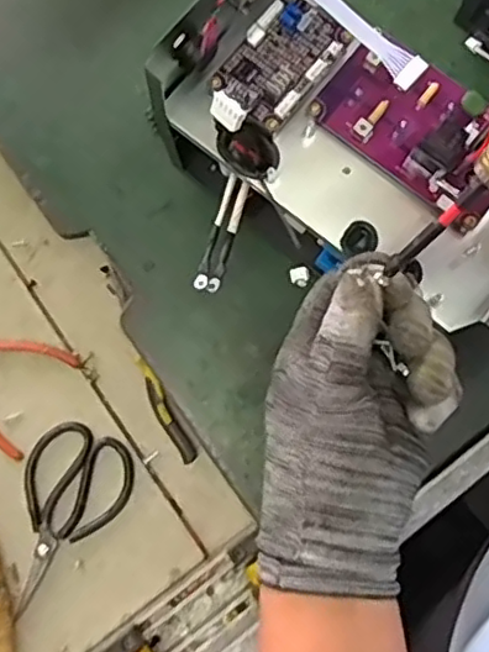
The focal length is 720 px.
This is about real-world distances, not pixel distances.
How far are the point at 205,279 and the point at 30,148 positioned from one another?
0.771ft

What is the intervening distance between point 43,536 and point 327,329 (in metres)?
0.44

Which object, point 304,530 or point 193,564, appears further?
point 193,564

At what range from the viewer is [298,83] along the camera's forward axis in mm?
469

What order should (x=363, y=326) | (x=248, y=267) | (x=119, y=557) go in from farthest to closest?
(x=119, y=557)
(x=248, y=267)
(x=363, y=326)

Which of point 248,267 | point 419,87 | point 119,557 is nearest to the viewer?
point 419,87

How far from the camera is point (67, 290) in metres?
0.71

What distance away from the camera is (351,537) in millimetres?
342

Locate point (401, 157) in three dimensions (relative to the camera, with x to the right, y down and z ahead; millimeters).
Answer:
(107, -115, 479)

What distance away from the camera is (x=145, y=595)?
2.242 ft

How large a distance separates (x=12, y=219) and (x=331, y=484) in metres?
0.51

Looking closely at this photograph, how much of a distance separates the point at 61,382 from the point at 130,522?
0.14 metres

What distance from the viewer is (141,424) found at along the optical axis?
2.286 feet

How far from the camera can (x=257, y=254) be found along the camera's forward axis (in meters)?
0.61

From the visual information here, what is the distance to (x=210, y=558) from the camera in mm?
683

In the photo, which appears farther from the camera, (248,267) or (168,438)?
(168,438)

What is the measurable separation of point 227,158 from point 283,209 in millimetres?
53

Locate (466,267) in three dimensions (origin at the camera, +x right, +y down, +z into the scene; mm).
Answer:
(148, -40, 480)

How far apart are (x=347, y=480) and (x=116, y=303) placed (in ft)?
1.38

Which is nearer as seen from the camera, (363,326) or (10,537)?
(363,326)

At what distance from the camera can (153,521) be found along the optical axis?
0.69 meters

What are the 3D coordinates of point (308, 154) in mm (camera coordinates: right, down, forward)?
(45, -120, 495)

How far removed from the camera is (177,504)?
2.265 ft
